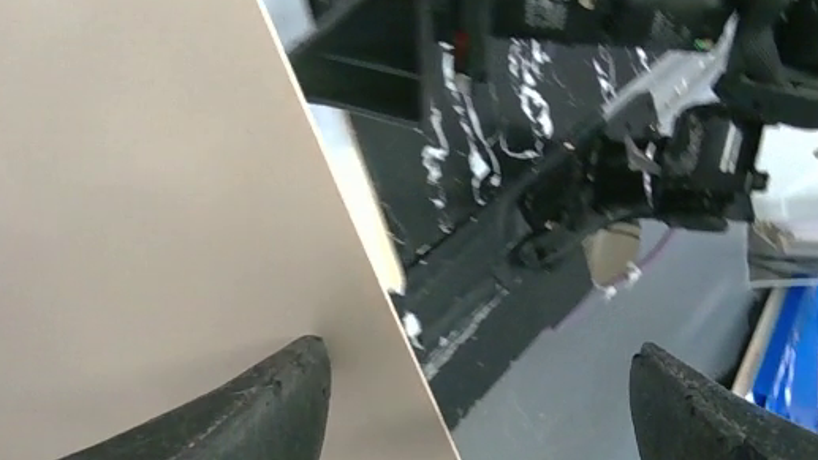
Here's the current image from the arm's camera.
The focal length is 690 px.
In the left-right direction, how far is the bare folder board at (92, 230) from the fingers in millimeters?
That's 90 millimeters to the left.
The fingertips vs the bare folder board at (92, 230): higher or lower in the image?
In the image, the fingertips appear lower than the bare folder board at (92, 230).
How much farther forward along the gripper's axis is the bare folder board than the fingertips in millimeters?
26 millimeters more.
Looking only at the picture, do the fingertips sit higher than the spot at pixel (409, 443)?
Yes.
